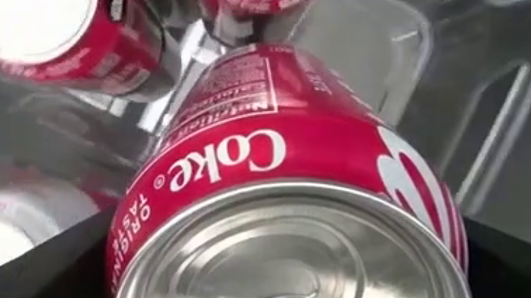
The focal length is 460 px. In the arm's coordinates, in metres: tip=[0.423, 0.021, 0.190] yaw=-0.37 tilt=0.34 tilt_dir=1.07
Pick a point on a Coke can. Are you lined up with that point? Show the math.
Coke can: pixel (294, 242)
Going straight down, the gripper lands at: (283, 226)
Offset right in the picture: about -0.004 m
Offset up in the picture: about 0.004 m
Picture right, in the arm's axes = (cos(yaw), sin(yaw)) = (cos(-0.37), sin(-0.37)) = (0.932, -0.362)
Picture up, in the arm's axes = (-sin(yaw), cos(yaw)) = (0.362, 0.932)
Move = offset right * picture right + offset up * picture up = -0.004 * (0.932, -0.362) + 0.004 * (0.362, 0.932) = (-0.002, 0.005) m
Target = tip + move = (0.423, 0.021) + (-0.002, 0.005) = (0.421, 0.026) m
Length of the move = sqrt((-0.002)^2 + 0.005^2) = 0.005 m
Lined up (within 0.02 m)? 0.005 < 0.02, so yes
